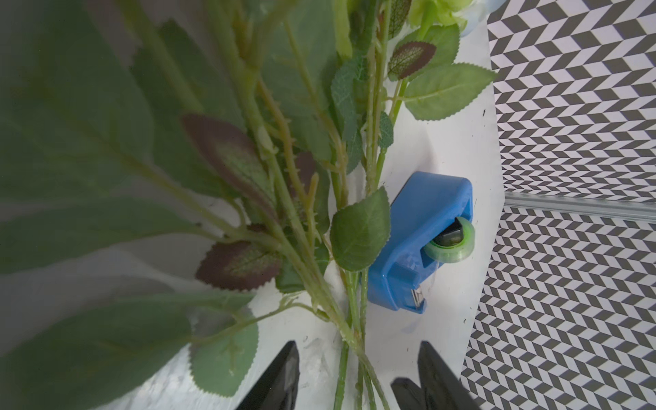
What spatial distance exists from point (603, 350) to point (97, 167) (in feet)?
2.715

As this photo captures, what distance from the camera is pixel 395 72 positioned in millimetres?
143

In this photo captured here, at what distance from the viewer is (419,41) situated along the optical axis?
14.6cm

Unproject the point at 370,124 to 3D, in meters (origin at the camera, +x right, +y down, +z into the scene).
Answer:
(0.019, -0.044, 0.127)

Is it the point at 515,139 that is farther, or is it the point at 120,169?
the point at 515,139

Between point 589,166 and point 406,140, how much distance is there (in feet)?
1.702

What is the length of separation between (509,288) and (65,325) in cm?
80.0

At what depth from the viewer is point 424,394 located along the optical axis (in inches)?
3.15

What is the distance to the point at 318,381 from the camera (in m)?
0.165

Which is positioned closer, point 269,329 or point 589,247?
point 269,329

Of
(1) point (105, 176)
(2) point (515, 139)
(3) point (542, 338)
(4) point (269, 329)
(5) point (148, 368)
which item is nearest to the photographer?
(1) point (105, 176)

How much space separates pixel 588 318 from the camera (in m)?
0.523

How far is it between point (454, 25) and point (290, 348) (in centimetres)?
19.6

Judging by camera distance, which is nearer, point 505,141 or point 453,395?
point 453,395

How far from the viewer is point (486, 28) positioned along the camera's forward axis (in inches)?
11.04

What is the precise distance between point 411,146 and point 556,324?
2.132ft

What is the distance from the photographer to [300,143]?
0.093m

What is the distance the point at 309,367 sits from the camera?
156 mm

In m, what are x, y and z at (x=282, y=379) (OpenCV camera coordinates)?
(-0.018, 0.052, 0.075)

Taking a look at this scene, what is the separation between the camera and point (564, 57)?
0.302 metres

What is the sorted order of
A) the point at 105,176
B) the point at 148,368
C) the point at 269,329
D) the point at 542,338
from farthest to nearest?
the point at 542,338
the point at 269,329
the point at 148,368
the point at 105,176

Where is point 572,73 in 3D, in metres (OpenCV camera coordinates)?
(0.324, -0.178, 0.314)

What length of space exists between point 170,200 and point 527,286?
79.1cm
